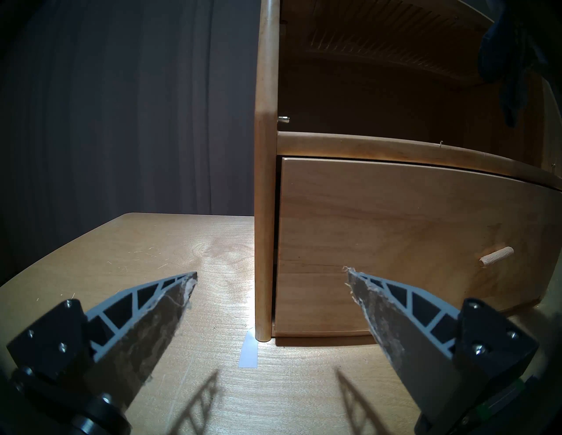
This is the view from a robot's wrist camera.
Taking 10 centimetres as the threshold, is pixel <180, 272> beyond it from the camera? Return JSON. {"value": true}
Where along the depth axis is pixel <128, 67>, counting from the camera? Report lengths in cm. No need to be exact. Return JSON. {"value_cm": 82}
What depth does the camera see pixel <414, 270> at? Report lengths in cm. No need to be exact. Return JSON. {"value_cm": 16}
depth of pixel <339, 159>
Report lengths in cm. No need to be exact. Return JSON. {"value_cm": 14}
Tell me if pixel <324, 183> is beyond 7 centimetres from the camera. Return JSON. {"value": true}
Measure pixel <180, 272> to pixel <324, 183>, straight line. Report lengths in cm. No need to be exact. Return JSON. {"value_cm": 24}
